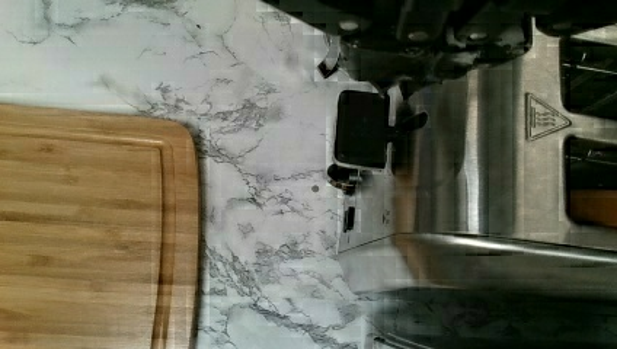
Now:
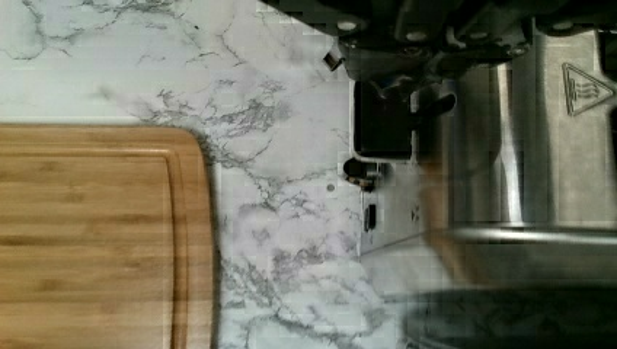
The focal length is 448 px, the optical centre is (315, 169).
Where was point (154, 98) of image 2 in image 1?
[153, 90]
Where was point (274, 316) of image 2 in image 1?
[253, 305]
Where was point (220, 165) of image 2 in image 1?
[211, 159]
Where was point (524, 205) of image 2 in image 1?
[481, 217]
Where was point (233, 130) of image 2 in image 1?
[226, 127]
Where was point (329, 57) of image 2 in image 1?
[323, 65]
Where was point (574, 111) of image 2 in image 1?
[531, 136]
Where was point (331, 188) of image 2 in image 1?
[315, 189]
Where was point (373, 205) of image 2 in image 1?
[352, 208]
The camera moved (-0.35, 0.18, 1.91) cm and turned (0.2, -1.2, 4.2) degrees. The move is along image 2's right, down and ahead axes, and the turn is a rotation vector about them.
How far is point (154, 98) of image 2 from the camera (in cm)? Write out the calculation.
Match in image 1: (153, 90)
Lens distortion: small
Corrected for the turn = (153, 90) rotated by (-0.2, 1.2, -4.2) degrees = (158, 104)
Parallax in y = 104 - 98 = 6 px, too small to triangulate
Estimated depth ≈ 35.8 cm
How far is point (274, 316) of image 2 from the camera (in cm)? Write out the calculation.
Match in image 1: (253, 305)
Lens distortion: small
Corrected for the turn = (253, 305) rotated by (-0.2, 1.2, -4.2) degrees = (273, 310)
Parallax in y = 310 - 316 = -6 px, too small to triangulate
Estimated depth ≈ 32.3 cm
